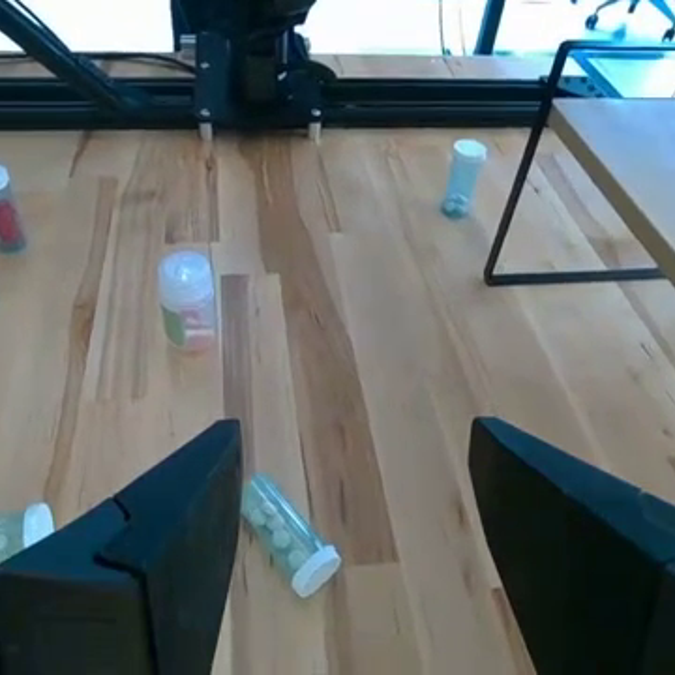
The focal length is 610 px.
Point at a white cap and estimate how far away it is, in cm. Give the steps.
Pixel: (323, 563)
Opposite edges: (295, 592), (335, 552)
Size in pixels = √((335 - 295)² + (592 - 552)²) = 57 px
Actual size ≈ 2.7 cm
Depth = focal length × actual size / size in pixels = 610 × 2.7 / 57 = 28.9 cm
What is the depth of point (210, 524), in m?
0.082
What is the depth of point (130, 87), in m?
0.587
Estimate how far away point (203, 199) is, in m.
0.517
